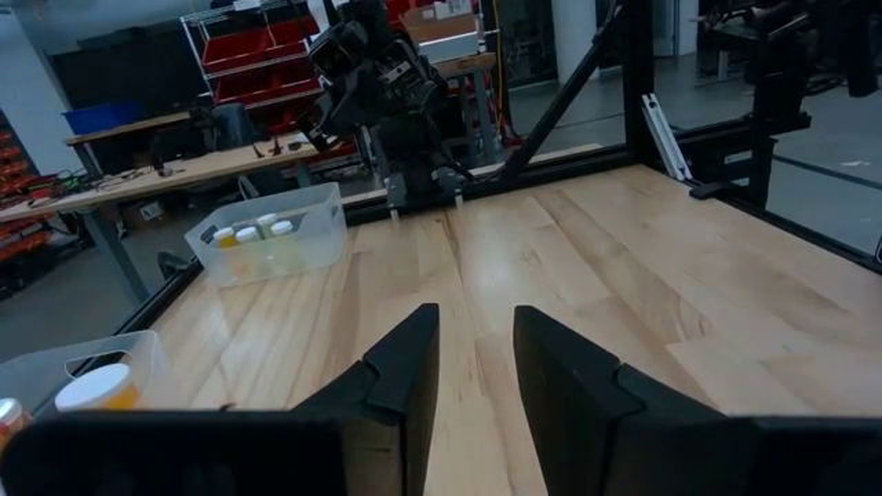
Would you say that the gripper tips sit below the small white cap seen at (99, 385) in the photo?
no
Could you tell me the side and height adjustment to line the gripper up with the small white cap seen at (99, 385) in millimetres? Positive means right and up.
(-252, -137)
